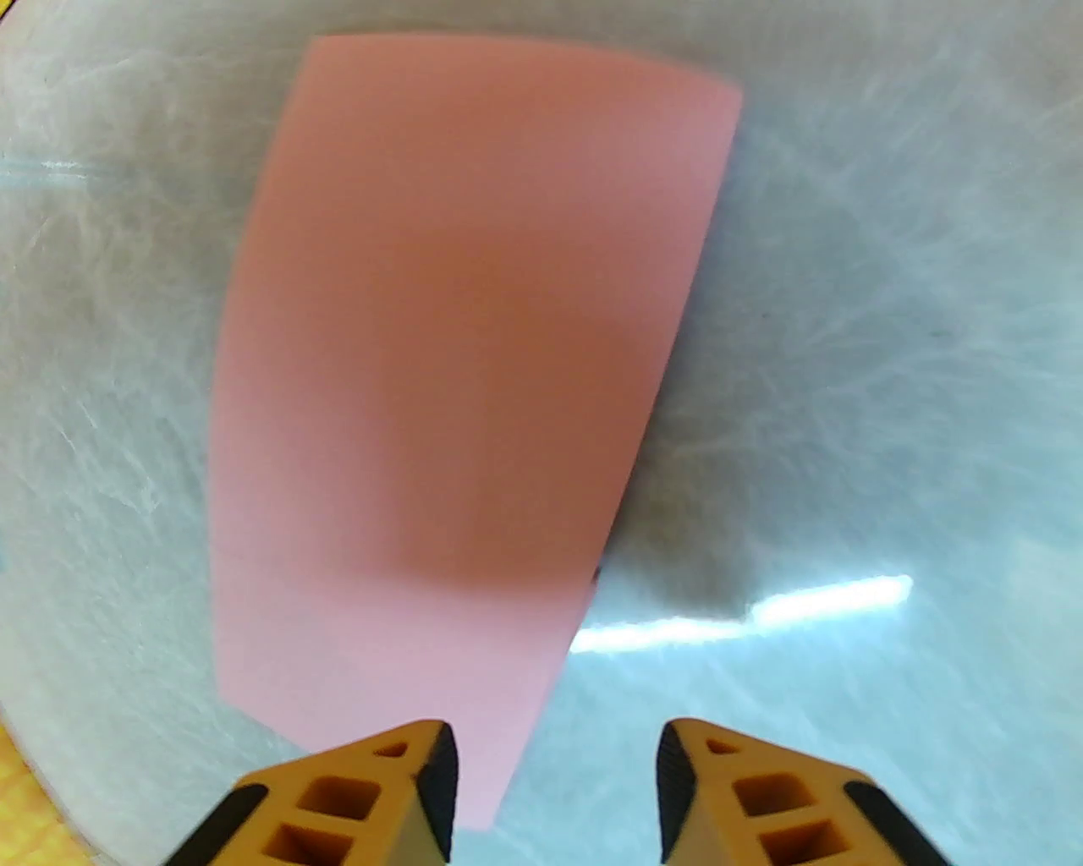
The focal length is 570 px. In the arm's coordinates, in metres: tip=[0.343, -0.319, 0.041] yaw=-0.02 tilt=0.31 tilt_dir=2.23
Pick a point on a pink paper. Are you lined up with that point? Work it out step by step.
Pink paper: pixel (468, 257)
Spot straight below the gripper: (536, 632)
Offset right in the picture ~ -0.014 m
Offset up in the picture ~ 0.079 m
Picture right, in the arm's axes = (cos(yaw), sin(yaw)) = (cos(-0.02), sin(-0.02)) = (1.000, -0.020)
Picture up, in the arm's axes = (-sin(yaw), cos(yaw)) = (0.020, 1.000)
Move = offset right * picture right + offset up * picture up = -0.014 * (1.000, -0.020) + 0.079 * (0.020, 1.000) = (-0.012, 0.079) m
Target = tip + move = (0.343, -0.319) + (-0.012, 0.079) = (0.331, -0.240) m
Distance to move = sqrt((-0.012)**2 + 0.079**2) = 0.080 m
Lined up (within 0.02 m)? 0.080 >= 0.02, so no
